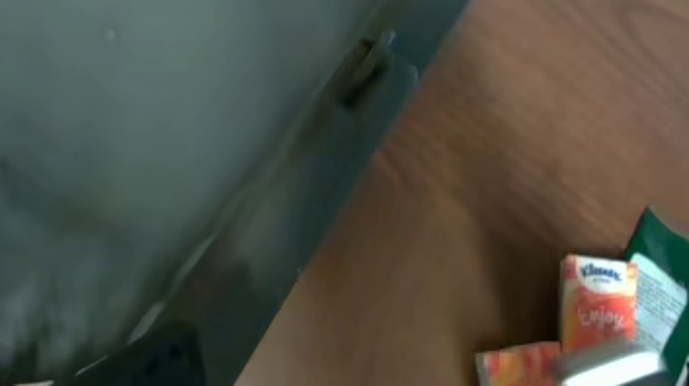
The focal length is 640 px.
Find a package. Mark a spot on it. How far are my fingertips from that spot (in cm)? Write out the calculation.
Where the fingertips would meet: pixel (435, 356), depth ~ 9.5 cm
Package: pixel (600, 279), depth ~ 43.5 cm
Forward = object depth - fingertip depth = 43.5 - 9.5 = 34.0 cm
Right of the fingertips ~ 10.9 cm
Down from the fingertips ~ 6.8 cm
Distance = sqrt(forward**2 + right**2 + down**2) = sqrt(34.0**2 + 10.9**2 + 6.8**2) = 36.3 cm
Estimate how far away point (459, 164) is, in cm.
45.9
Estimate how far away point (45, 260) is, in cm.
33.0
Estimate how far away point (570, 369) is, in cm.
25.0
